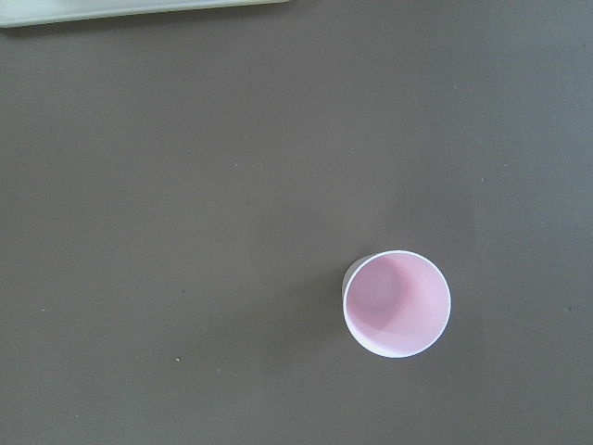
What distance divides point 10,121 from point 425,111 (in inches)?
14.51

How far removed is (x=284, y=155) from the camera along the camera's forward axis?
38.5cm

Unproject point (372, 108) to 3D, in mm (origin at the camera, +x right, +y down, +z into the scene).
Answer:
(68, -105, 388)

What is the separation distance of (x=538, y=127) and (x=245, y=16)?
284 millimetres

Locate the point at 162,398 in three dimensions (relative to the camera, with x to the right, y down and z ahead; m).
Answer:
(-0.119, 0.154, 0.382)

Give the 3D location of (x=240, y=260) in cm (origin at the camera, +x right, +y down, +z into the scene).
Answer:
(-5.0, 3.1, 38.4)

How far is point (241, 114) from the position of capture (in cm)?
38.4

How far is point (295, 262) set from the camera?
15.21 inches

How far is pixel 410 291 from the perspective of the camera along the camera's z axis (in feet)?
1.25

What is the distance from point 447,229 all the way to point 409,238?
37mm

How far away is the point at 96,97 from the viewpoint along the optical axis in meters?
0.38

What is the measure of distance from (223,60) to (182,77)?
4.0 cm

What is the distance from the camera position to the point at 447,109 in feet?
1.28

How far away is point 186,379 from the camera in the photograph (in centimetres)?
38.3

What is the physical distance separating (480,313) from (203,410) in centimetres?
26.4

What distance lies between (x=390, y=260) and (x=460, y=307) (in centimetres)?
7.8

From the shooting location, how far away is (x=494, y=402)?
1.288 feet

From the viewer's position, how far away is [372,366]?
389mm
